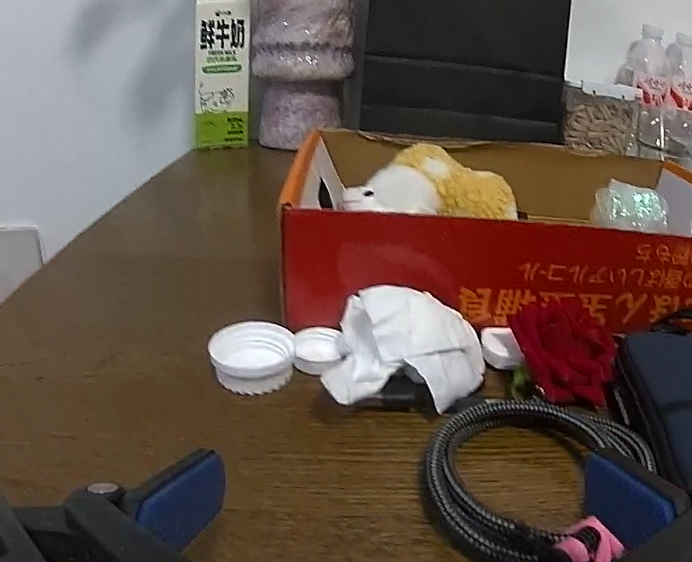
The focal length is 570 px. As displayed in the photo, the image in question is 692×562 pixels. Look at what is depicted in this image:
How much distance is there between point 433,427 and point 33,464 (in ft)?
0.57

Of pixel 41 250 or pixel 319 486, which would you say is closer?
pixel 319 486

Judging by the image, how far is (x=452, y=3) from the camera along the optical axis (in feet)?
2.07

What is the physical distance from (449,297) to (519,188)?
0.24 m

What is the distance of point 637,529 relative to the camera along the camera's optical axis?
0.326ft

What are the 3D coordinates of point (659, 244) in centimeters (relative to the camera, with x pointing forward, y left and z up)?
(26.2, -16.2, 2.1)

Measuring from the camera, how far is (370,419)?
0.789ft

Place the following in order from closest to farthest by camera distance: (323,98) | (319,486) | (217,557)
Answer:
(217,557) < (319,486) < (323,98)

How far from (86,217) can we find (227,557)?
0.86m

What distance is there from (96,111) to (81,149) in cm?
6.8

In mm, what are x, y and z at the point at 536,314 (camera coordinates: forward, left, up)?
(258, -90, -15)

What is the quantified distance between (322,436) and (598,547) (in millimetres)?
122

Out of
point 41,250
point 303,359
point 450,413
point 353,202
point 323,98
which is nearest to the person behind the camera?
point 450,413

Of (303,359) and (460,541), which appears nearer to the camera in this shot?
(460,541)

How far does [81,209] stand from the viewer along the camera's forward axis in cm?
89.2

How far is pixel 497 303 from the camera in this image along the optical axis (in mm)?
281

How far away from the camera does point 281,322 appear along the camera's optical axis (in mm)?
316

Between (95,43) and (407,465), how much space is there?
836 millimetres

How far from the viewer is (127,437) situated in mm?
225

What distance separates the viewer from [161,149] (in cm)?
84.3

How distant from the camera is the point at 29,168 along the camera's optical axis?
86.8 centimetres

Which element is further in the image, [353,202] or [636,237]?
[353,202]

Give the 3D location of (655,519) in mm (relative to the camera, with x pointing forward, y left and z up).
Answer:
(92, -60, -47)
